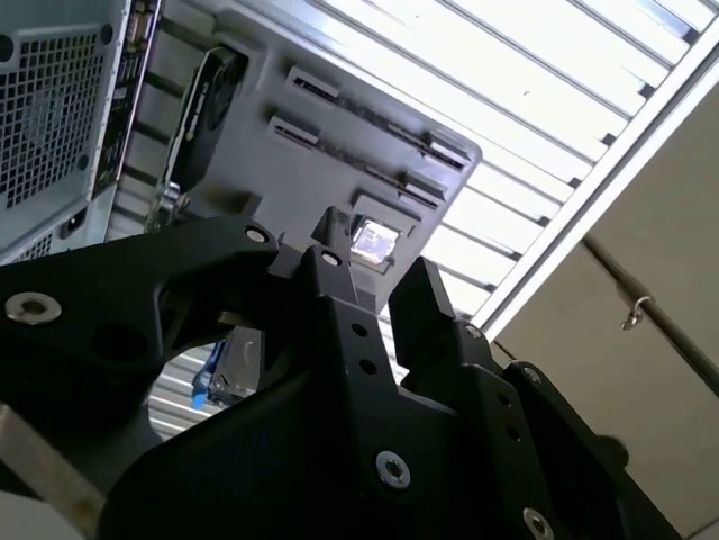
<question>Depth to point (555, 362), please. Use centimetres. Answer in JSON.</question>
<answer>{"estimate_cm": 157.0}</answer>
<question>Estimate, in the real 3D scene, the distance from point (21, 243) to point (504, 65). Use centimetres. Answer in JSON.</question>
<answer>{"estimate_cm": 33.4}</answer>
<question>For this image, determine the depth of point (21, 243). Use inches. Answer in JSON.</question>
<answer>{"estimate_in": 9.9}</answer>
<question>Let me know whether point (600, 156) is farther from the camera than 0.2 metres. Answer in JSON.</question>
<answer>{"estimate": true}</answer>
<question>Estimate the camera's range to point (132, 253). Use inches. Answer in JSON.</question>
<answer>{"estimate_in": 3.2}</answer>
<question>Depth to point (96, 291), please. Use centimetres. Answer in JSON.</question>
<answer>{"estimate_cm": 7.0}</answer>
